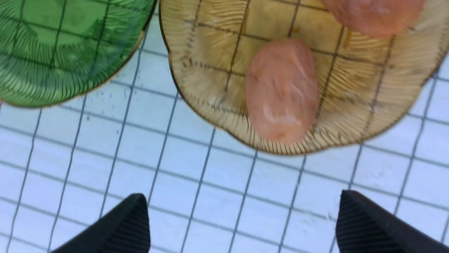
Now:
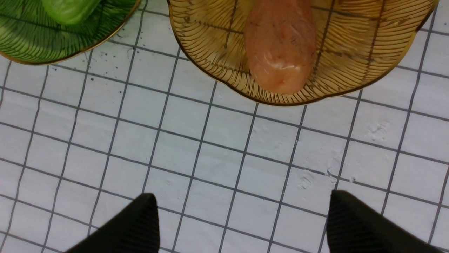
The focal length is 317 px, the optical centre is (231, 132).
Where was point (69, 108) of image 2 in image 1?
[64, 147]
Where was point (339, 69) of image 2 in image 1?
[341, 115]
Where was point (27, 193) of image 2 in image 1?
[22, 231]
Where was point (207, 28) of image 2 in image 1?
[208, 70]
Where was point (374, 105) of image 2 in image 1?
[377, 151]
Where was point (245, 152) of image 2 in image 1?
[245, 194]
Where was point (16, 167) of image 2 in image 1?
[10, 204]
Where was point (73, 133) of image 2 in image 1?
[69, 172]
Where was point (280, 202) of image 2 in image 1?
[281, 244]
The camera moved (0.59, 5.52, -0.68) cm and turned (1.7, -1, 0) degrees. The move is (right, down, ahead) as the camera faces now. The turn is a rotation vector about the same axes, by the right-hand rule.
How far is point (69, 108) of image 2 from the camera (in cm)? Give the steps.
In image 1: (64, 147)
Lens distortion: small
With the camera's turn undone = (64, 147) rotated by (-1.7, 1, 0) degrees = (71, 156)
Parallax in y = 156 − 108 = 48 px
Pixels from centre = 156 − 132 = 24 px
Depth = (focal length × move down − pixels from centre × move ahead) / parallax = (317 × 5.52 − 24 × (-0.68)) / 48 = (1749.84 − (-16.32)) / 48 = 1766.16 / 48 = 36.8 cm
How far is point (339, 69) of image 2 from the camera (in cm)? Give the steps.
In image 1: (341, 115)
Lens distortion: small
With the camera's turn undone = (341, 115) rotated by (-1.7, 1, 0) degrees = (347, 124)
Parallax in y = 124 − 69 = 55 px
Pixels from centre = 124 − 132 = -8 px
Depth = (focal length × move down − pixels from centre × move ahead) / parallax = (317 × 5.52 − (-8) × (-0.68)) / 55 = (1749.84 − 5.44) / 55 = 1744.4 / 55 = 31.7 cm
